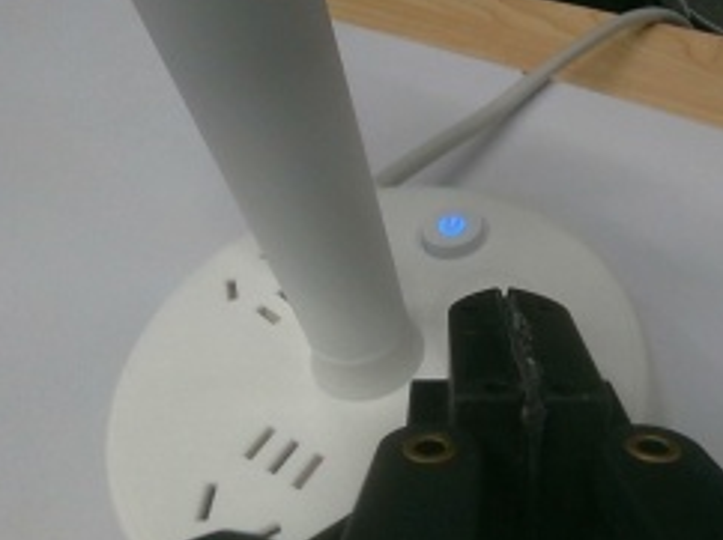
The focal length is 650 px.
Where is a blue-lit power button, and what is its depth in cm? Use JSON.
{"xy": [455, 231], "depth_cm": 15.9}
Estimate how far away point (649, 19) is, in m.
0.31
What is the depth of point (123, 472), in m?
0.13
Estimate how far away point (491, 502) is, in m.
0.08
